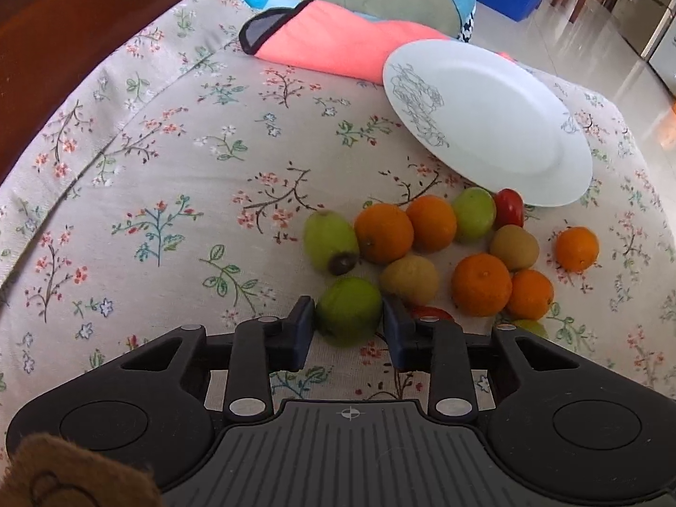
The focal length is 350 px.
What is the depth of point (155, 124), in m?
0.227
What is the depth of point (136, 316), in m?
0.151
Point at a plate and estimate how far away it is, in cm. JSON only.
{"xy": [481, 114], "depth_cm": 28.0}
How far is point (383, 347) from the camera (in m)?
0.162
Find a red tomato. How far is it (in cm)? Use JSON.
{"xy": [510, 205], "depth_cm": 20.1}
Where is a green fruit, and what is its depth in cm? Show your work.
Location: (331, 246)
Edge pixels: (304, 250), (355, 235)
Size in pixels = sqrt((355 - 304)**2 + (250 - 235)**2) = 53 px
True size ~ 2.6 cm
Distance from the camera = focal length * true size / size in pixels = 350 * 2.6 / 53 = 17.2 cm
